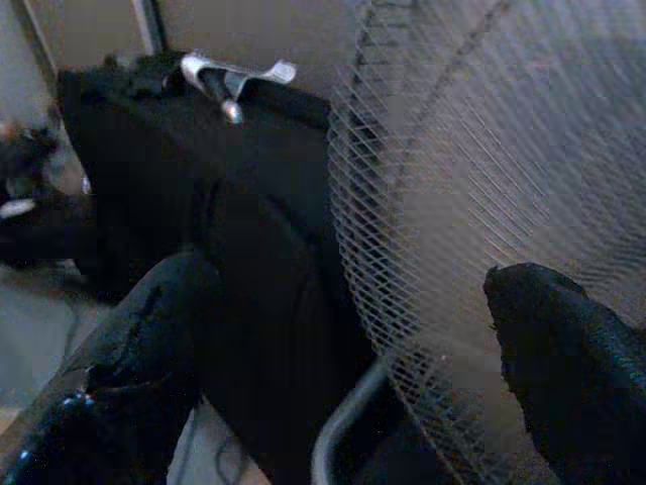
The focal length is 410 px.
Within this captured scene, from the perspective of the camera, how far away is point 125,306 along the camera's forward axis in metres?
0.071

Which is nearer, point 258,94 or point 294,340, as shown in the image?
point 294,340

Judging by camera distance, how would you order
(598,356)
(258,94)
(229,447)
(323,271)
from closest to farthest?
(598,356)
(323,271)
(258,94)
(229,447)

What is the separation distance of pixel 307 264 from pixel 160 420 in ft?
0.825

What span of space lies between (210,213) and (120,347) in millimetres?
358

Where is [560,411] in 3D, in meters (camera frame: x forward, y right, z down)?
(0.073, 0.043, 0.031)

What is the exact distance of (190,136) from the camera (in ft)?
1.442

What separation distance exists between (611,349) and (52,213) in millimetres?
1059

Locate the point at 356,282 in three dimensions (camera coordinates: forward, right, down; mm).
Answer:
(325, 27, 35)

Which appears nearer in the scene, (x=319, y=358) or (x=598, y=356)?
(x=598, y=356)

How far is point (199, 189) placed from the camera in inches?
16.34

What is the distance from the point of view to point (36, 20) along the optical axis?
105.1 cm

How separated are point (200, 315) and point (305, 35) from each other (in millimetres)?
565

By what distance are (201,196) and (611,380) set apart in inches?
15.54

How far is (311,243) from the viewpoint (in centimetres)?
31.6

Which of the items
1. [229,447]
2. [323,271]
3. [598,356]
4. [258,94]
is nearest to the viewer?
[598,356]

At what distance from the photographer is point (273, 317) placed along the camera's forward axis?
0.389 m

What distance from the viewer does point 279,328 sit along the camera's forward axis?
0.390 meters

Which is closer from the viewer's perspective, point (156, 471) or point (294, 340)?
point (156, 471)

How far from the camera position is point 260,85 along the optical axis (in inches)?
21.47

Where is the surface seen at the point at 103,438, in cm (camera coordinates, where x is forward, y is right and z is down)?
(5.8, -3.1, 2.8)

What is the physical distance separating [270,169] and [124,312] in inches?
12.68

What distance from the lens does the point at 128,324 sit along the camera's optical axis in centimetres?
6.6
